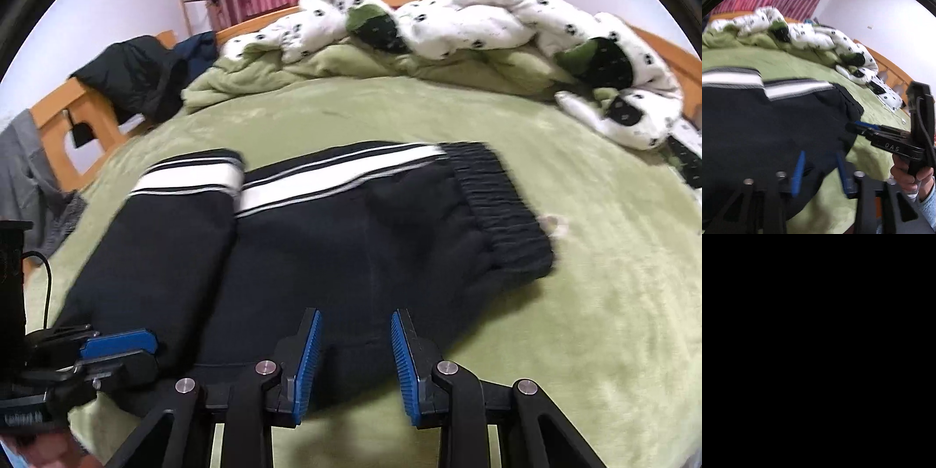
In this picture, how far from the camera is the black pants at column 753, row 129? Roughly 14.6 cm
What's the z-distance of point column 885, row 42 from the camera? Roughly 95.6 cm
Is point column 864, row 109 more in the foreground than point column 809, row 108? No
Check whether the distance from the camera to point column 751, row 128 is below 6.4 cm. No
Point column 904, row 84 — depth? Roughly 91.0 cm
